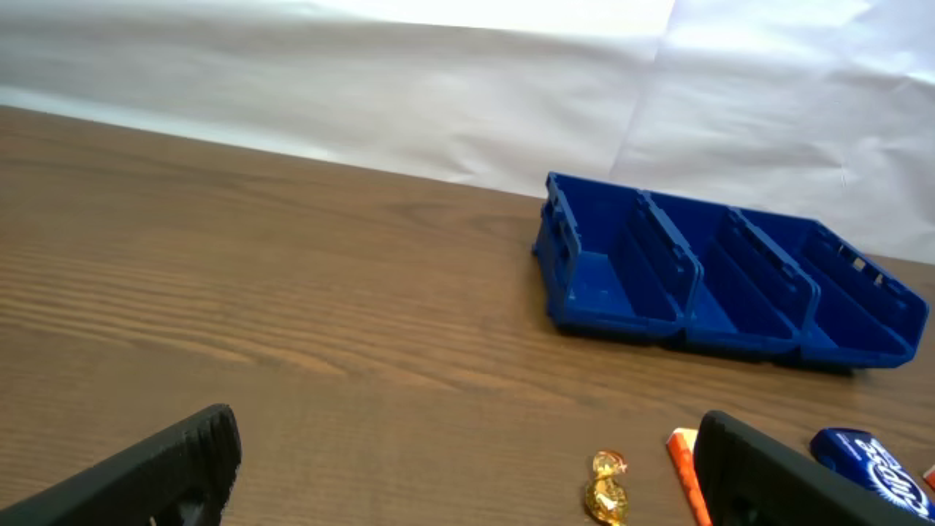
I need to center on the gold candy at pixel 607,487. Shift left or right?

right

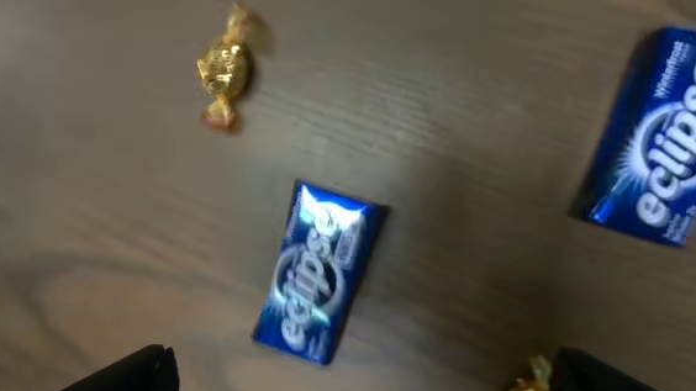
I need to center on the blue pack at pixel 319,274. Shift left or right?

left

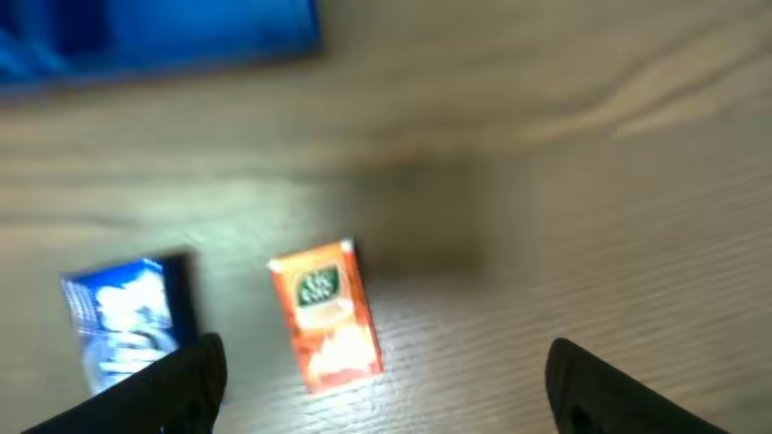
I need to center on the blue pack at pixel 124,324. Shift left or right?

left

